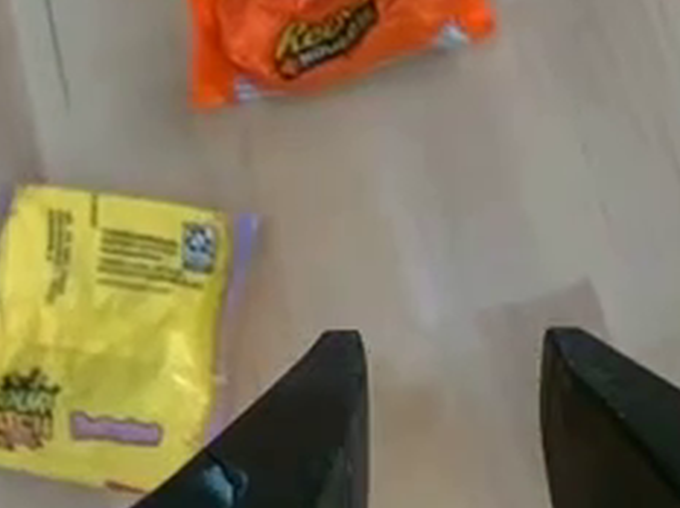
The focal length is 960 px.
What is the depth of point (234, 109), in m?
0.257
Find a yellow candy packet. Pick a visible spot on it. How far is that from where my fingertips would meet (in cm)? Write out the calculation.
Where the fingertips would meet: at (478, 380), depth ≈ 10.9 cm
Yellow candy packet: at (115, 278), depth ≈ 25.1 cm
Ahead = object depth - fingertip depth = 25.1 - 10.9 = 14.2 cm
Right of the fingertips ≈ -8.2 cm
Down from the fingertips ≈ -0.2 cm
Total distance = sqrt(ahead^2 + right^2 + down^2) = sqrt(14.2^2 + (-8.2)^2 + (-0.2)^2) = 16.4 cm
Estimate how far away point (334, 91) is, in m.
0.253
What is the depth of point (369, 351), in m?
0.241
